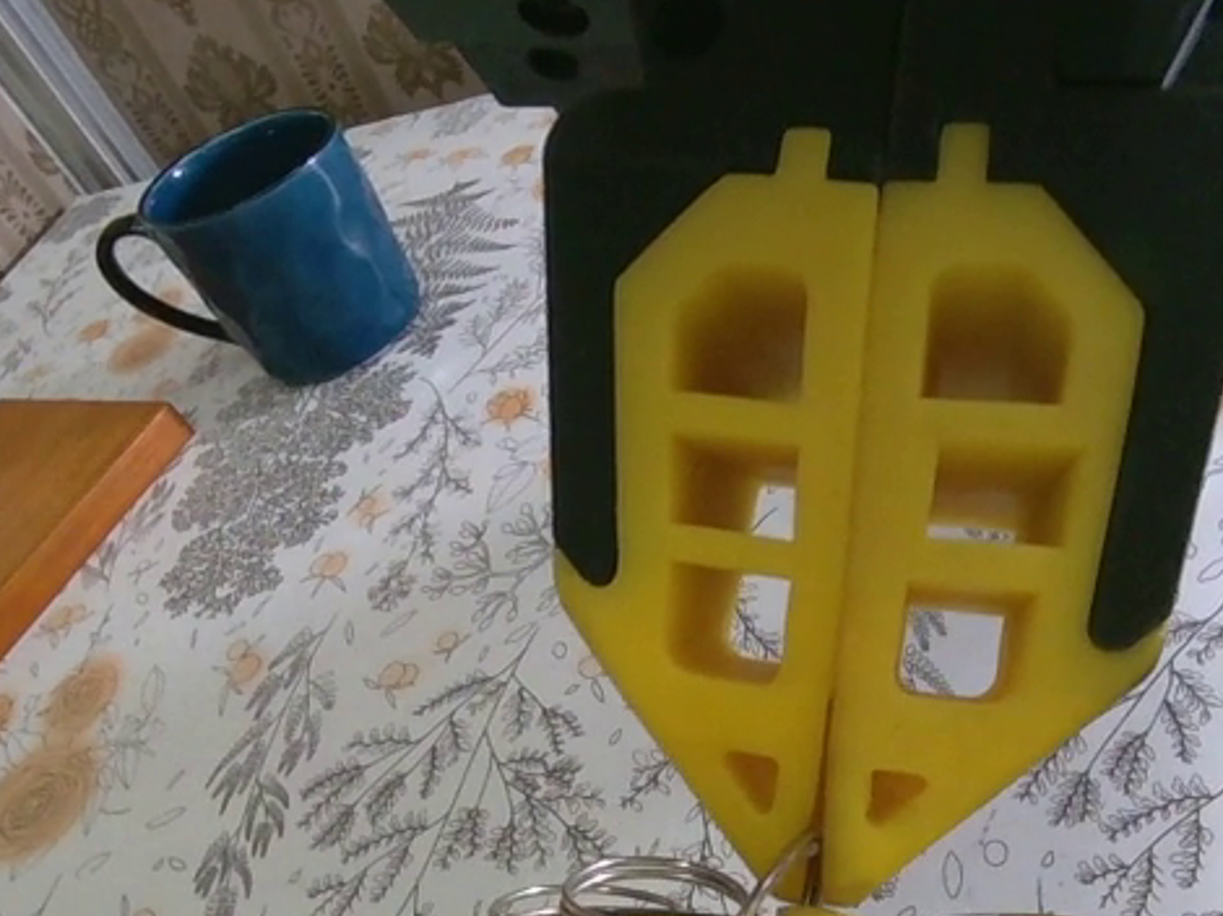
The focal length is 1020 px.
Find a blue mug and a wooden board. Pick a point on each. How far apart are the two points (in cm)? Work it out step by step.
Blue mug: pixel (269, 214), depth ≈ 38.8 cm
Wooden board: pixel (9, 513), depth ≈ 41.8 cm
Offset in the image plane ≈ 16.6 cm
Depth offset = 41.8 − 38.8 = 3.0 cm
Total distance = √(offset in the image plane² + depth offset²) = √(16.6² + 3.0²) = 16.9 cm
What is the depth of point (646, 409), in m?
0.08
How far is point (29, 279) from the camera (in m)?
0.63
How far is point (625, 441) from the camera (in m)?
0.08
